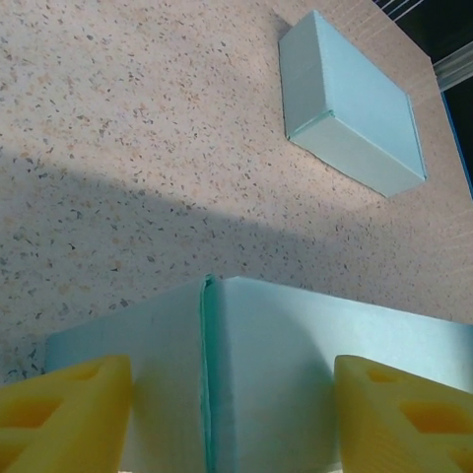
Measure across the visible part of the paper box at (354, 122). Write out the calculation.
Physical size ≈ 17.2 cm
Edge pixels: (280, 54), (419, 182)
Apparent size = √((419 − 280)² + (182 − 54)²) = 189 px
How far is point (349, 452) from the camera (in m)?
0.078
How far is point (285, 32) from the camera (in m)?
0.349
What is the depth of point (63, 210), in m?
0.169
